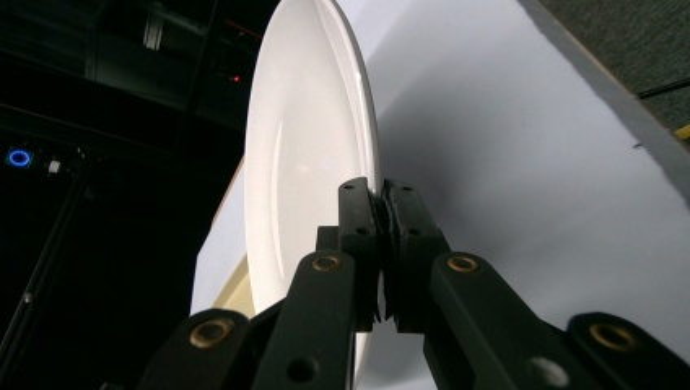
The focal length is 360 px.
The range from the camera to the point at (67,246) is 47 inches.
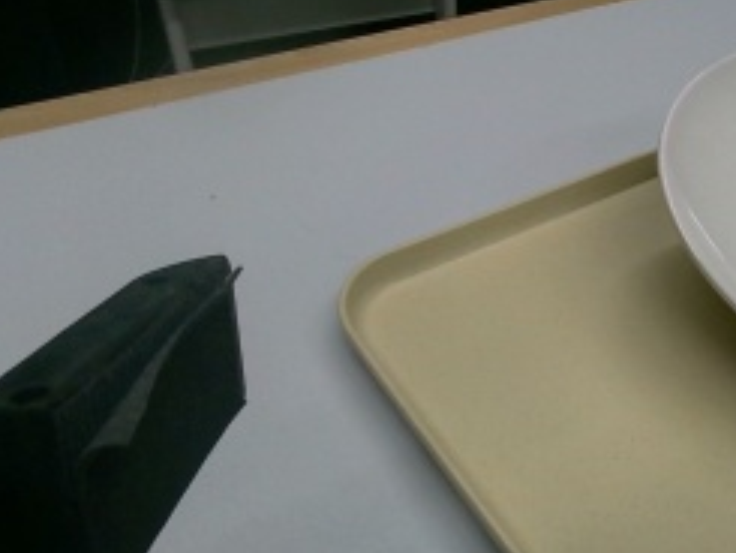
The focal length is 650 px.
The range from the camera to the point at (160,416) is 3 inches.
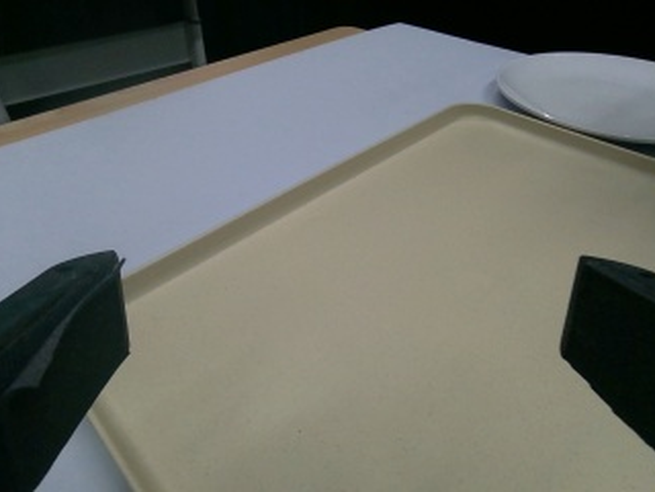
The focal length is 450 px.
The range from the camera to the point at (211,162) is 13 inches.
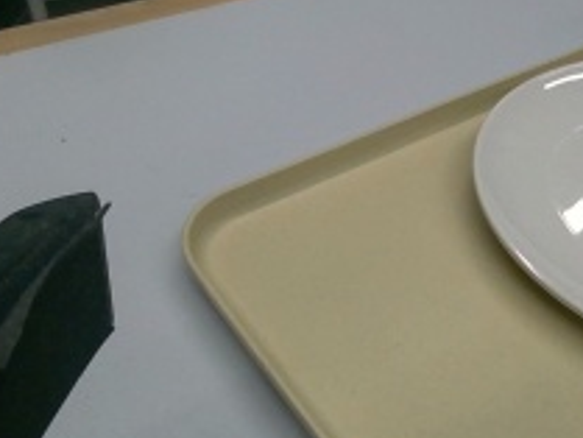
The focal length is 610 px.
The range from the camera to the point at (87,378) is 9 inches.
